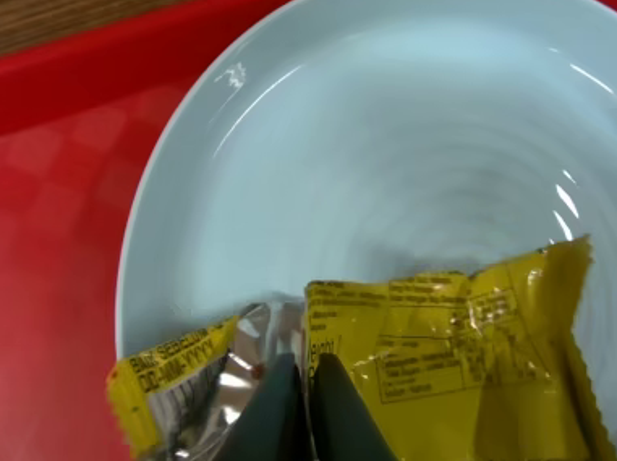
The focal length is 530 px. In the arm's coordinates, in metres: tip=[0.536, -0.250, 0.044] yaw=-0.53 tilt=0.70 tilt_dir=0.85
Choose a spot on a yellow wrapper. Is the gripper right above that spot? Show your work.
Yellow wrapper: at (452, 345)
Where the gripper would land: (281, 359)
Gap right in the image ≈ 0.034 m
Gap up in the image ≈ 0.005 m
Image right, in the arm's axes = (cos(yaw), sin(yaw)) = (cos(-0.53), sin(-0.53)) = (0.863, -0.506)
Image up, in the arm's axes = (-sin(yaw), cos(yaw)) = (0.506, 0.863)
Move = gap right × image right + gap up × image up = 0.034 × (0.863, -0.506) + 0.005 × (0.506, 0.863) = (0.032, -0.013) m
New position = tip + move = (0.536, -0.250) + (0.032, -0.013) = (0.568, -0.263) m
Length of the move = √(0.032² + (-0.013)²) = 0.035 m
Lined up (within 0.02 m)? 0.035 ≥ 0.02, so no
